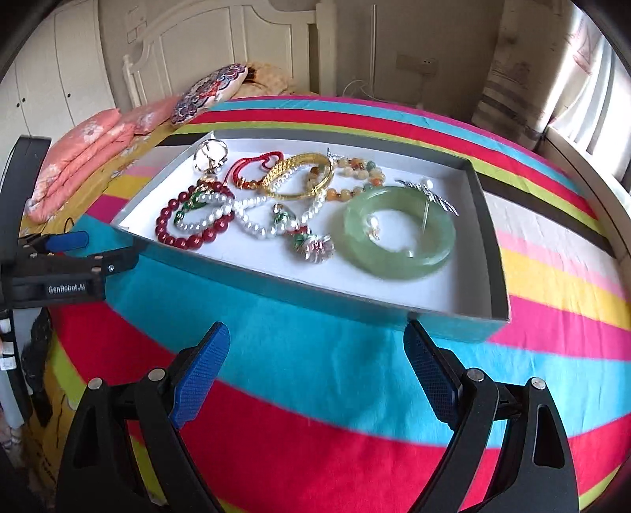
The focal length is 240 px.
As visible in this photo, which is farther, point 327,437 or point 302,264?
point 302,264

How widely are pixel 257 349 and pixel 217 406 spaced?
40 mm

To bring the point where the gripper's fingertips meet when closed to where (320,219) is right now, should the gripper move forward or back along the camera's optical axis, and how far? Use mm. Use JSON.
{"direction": "forward", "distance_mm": 49}

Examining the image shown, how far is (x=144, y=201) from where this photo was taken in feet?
0.61

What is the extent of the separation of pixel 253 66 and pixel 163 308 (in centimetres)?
116.7

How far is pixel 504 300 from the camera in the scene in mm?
100

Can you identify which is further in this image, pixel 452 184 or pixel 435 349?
pixel 452 184

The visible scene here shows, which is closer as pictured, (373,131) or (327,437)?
(327,437)

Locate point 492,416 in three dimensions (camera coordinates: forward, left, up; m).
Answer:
(0.046, -0.051, -0.045)

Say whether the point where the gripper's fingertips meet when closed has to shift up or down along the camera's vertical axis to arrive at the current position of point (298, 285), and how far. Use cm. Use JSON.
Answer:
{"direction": "up", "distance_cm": 2.4}

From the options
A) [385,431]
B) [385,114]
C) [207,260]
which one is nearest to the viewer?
[385,431]

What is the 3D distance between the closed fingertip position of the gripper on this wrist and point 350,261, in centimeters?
4.8

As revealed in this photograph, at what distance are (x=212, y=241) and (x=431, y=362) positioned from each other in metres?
0.16

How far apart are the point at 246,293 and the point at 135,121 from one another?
1.43m

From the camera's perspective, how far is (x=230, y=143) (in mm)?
250

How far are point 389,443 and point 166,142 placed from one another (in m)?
0.48

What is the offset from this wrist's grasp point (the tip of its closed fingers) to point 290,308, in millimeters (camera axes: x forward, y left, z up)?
(10, 16, 9)

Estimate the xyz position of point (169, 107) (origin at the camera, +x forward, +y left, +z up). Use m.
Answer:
(0.959, 0.816, 0.849)

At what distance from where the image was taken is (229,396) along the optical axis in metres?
0.11

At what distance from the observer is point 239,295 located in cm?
14.5

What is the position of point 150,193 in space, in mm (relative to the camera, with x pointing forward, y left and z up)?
(190, 162, 66)

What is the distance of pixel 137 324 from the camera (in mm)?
131

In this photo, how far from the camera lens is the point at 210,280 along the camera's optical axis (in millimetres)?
153

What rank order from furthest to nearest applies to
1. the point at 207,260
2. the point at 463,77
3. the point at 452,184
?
the point at 463,77, the point at 452,184, the point at 207,260

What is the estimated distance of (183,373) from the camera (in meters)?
0.07

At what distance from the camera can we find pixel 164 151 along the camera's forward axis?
0.30m

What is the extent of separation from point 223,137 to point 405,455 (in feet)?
1.08
